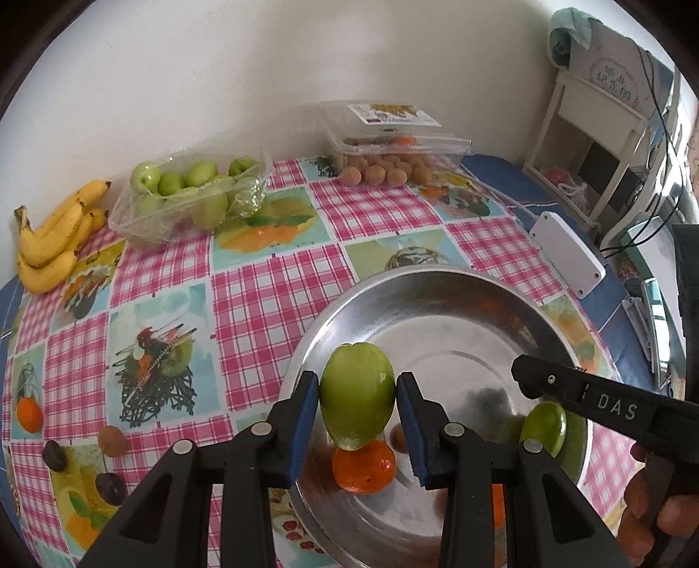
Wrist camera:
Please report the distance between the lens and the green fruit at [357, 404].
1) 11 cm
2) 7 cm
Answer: 1
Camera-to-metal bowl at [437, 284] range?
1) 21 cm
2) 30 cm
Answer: 1
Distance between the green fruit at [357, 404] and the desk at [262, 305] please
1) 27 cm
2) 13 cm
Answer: 2
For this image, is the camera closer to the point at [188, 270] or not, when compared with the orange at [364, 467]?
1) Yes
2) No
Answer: 2
